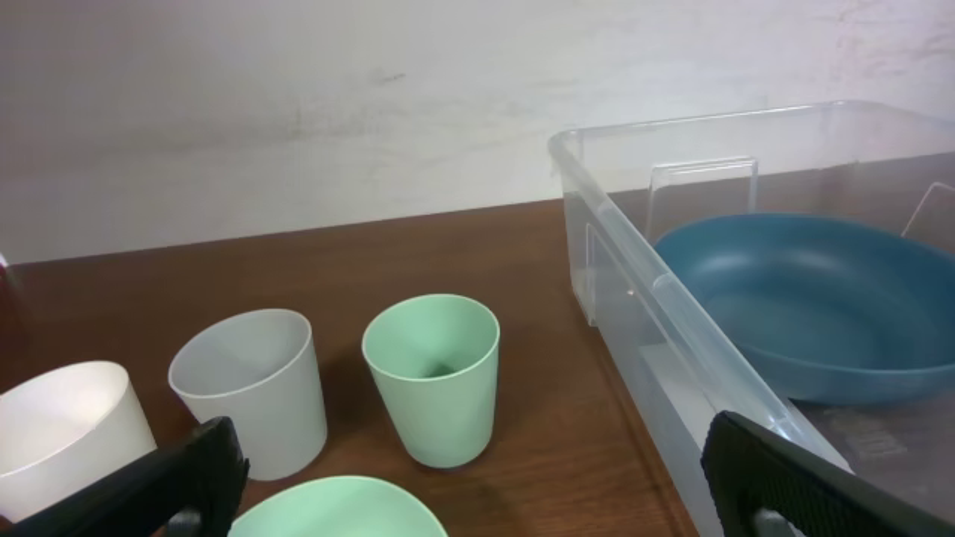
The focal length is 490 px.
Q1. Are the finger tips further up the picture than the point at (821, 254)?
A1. no

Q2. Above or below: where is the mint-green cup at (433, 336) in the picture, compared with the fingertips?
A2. above

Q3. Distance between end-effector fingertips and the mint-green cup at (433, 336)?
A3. 222 millimetres

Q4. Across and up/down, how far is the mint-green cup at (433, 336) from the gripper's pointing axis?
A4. left: 30 millimetres, then down: 105 millimetres

